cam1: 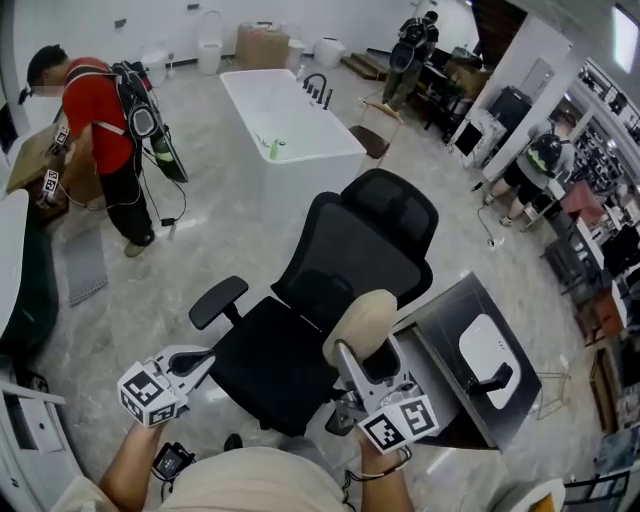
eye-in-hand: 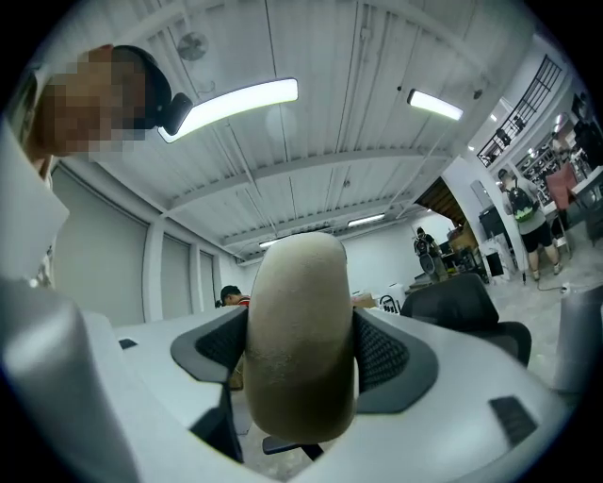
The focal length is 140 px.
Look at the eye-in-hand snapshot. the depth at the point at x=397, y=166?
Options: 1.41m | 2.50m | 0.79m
2.50m
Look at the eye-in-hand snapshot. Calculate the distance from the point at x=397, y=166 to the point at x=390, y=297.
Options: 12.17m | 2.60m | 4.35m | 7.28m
2.60m
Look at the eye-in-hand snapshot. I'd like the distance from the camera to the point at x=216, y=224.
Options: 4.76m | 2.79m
2.79m
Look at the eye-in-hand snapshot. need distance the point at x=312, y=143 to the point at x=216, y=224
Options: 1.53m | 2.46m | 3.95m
2.46m
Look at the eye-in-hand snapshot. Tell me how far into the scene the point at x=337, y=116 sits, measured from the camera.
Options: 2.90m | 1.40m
1.40m
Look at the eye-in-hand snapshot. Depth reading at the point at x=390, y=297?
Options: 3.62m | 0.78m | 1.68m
1.68m
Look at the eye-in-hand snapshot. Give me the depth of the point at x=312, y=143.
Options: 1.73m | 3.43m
1.73m
